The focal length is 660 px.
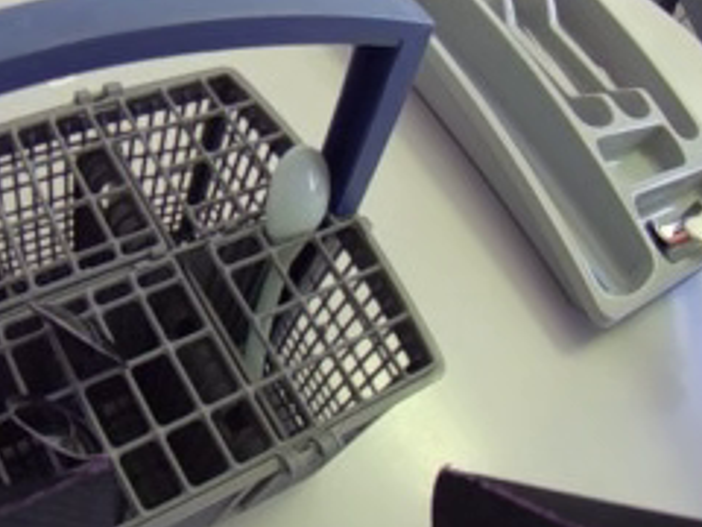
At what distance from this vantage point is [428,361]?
215mm

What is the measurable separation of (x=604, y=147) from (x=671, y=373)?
0.578 feet

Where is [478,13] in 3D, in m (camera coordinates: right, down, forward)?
(0.104, -0.198, 0.494)

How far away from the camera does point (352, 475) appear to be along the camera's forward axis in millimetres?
308

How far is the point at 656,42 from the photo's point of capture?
2.423ft

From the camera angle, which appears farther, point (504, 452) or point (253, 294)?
point (504, 452)

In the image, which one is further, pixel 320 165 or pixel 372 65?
pixel 320 165

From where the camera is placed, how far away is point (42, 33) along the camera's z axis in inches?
3.94

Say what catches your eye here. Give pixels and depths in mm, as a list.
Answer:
- white spoon (299, 188): 207 mm

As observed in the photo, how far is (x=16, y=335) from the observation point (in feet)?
0.552

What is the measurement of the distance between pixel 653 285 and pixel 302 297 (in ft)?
0.974

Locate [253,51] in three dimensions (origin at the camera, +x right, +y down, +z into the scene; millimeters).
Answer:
(-67, -152, 452)

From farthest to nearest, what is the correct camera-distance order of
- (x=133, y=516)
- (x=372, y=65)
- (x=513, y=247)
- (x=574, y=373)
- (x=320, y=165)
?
1. (x=513, y=247)
2. (x=574, y=373)
3. (x=320, y=165)
4. (x=372, y=65)
5. (x=133, y=516)

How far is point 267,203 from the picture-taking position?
0.693ft

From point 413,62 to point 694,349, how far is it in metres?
0.383

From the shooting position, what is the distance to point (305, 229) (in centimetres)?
21.6

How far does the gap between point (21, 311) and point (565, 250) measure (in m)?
0.319

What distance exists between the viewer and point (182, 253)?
0.202 m
